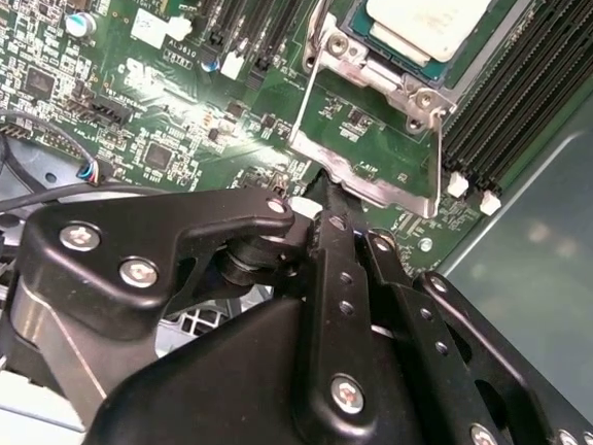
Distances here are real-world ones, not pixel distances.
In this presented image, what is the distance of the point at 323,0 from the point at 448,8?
50 mm

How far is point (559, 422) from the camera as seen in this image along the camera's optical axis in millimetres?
83

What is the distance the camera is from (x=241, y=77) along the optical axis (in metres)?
0.17

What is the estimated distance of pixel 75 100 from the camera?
0.19 metres

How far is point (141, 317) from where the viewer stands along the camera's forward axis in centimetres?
6.7

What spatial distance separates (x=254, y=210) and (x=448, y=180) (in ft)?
0.40

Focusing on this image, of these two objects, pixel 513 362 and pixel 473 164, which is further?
pixel 473 164

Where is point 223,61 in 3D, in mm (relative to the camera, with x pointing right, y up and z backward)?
(-29, 65, -164)

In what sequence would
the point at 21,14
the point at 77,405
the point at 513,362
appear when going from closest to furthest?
1. the point at 77,405
2. the point at 513,362
3. the point at 21,14

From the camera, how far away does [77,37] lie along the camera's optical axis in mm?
173

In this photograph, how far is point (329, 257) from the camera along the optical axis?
0.320ft

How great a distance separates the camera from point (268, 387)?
2.56 inches

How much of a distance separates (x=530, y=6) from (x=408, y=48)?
0.175 ft

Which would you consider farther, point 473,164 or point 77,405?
point 473,164

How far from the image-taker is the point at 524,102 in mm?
183

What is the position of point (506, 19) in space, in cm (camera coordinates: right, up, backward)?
(8.8, 8.5, -16.7)

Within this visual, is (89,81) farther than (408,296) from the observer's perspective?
Yes

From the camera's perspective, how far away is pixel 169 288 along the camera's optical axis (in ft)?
0.23

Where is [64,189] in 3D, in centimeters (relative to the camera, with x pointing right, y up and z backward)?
(-11.0, 1.6, -19.4)

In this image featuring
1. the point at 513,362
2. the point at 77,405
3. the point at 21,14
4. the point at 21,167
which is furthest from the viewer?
the point at 21,167

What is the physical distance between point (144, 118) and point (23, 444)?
0.15m

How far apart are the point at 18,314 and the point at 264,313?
43mm

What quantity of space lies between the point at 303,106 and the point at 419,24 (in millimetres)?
58
